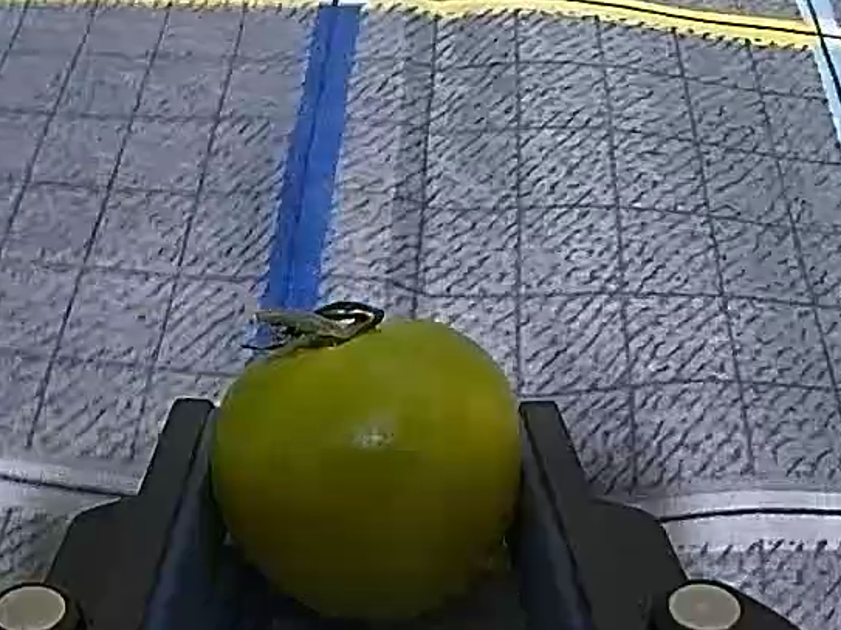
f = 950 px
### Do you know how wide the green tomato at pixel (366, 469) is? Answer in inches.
1.4 inches

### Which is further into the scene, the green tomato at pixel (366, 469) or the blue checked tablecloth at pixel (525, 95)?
The blue checked tablecloth

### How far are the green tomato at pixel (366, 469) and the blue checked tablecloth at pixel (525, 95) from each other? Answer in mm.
94 millimetres

